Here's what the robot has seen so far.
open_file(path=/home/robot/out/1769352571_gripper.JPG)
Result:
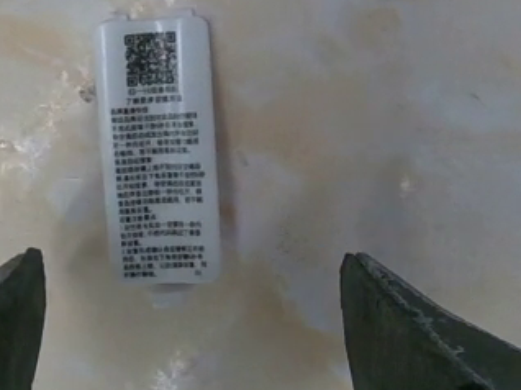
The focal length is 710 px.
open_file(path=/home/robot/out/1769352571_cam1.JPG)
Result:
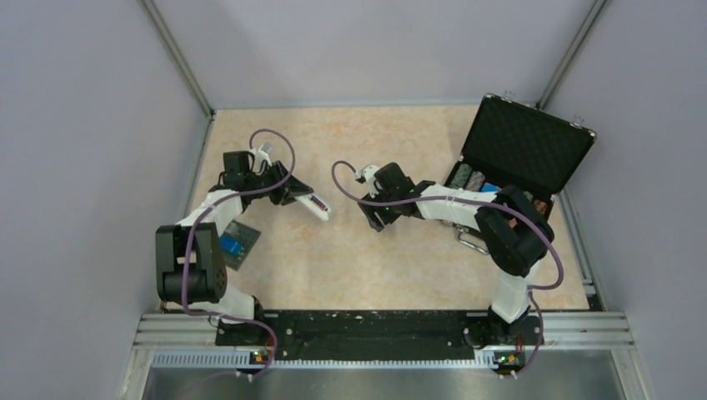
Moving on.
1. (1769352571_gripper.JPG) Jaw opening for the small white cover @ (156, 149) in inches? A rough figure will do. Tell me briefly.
Roughly 1 inch.
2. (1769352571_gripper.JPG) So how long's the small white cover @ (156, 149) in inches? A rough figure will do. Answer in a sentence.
I'd guess 2 inches.
